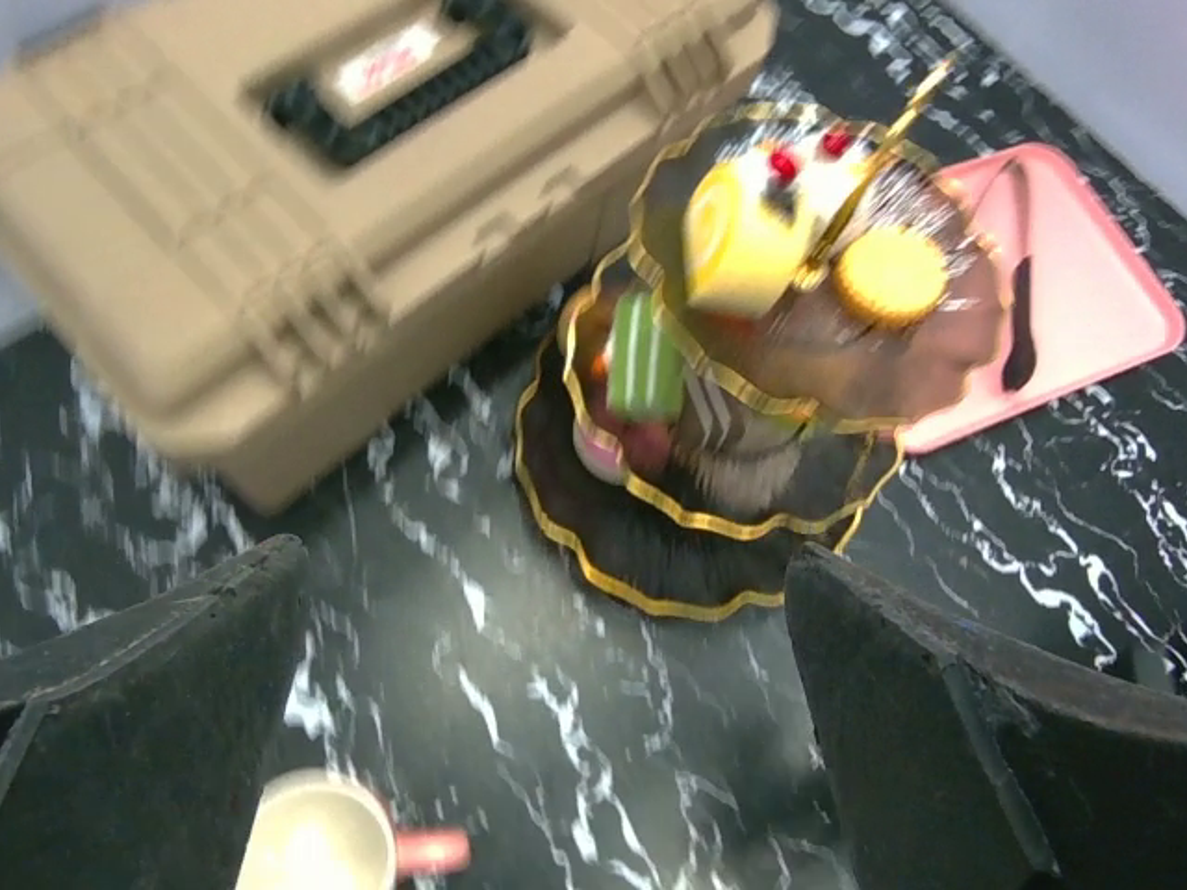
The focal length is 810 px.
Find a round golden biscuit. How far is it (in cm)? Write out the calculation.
Position in the image: (891, 269)
Edges: (854, 239), (927, 313)
Size in pixels = sqrt((927 - 854)^2 + (313 - 239)^2) = 104 px
True size: about 4.7 cm
Distance = focal length * true size / size in pixels = 810 * 4.7 / 104 = 36.6 cm
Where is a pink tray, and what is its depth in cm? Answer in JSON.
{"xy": [1110, 323], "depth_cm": 66.3}
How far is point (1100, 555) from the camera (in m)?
0.591
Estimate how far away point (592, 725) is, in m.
0.516
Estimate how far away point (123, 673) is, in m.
0.085
